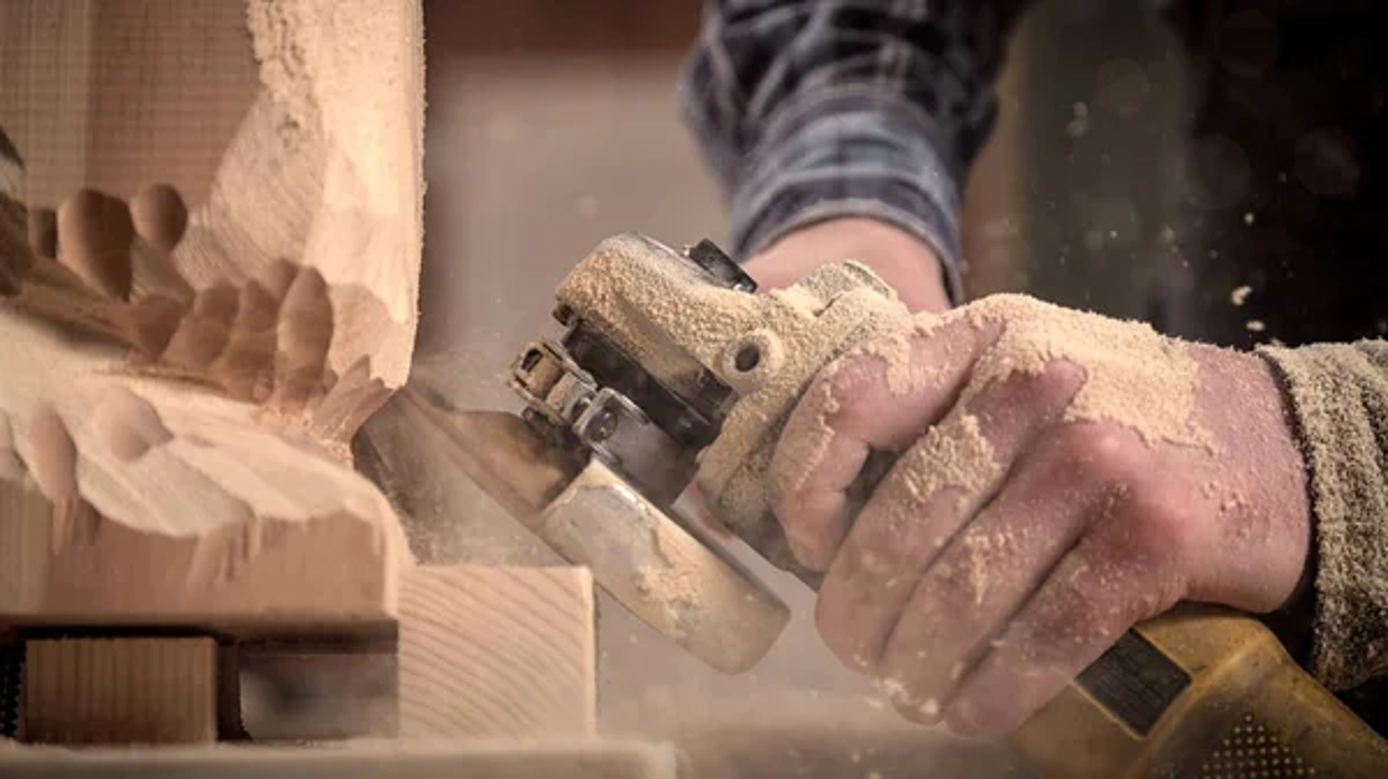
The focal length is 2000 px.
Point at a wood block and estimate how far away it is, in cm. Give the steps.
Position in the image: (498, 653)
Endpoints: (401, 653), (595, 653)
Size in the image = 595 − 401 = 194 px
Actual size ≈ 5.2 cm
Distance = focal length × actual size ÷ size in the image = 2000 × 5.2 ÷ 194 = 53.6 cm
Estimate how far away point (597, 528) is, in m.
0.640
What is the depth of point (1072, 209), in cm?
78.6
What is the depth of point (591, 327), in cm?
66.8
